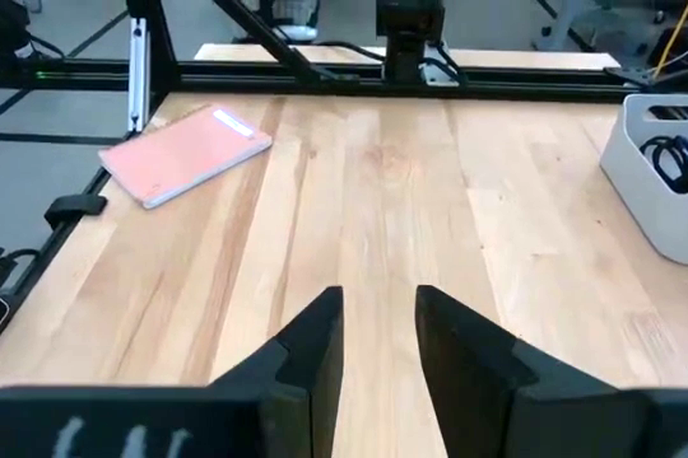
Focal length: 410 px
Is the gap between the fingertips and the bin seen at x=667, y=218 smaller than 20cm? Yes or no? no
